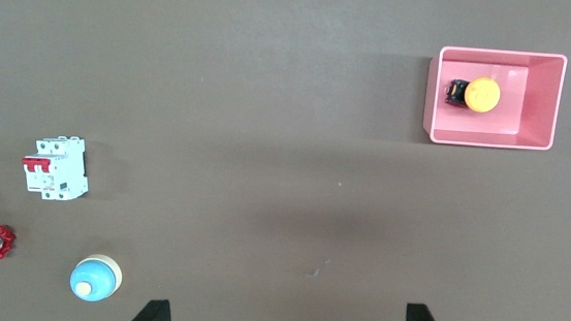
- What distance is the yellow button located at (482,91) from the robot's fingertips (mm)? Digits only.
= 366
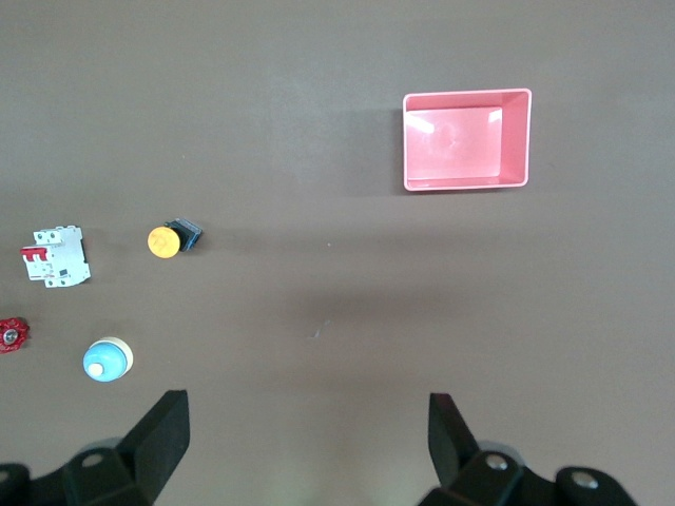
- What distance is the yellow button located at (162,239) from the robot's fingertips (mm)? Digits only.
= 390
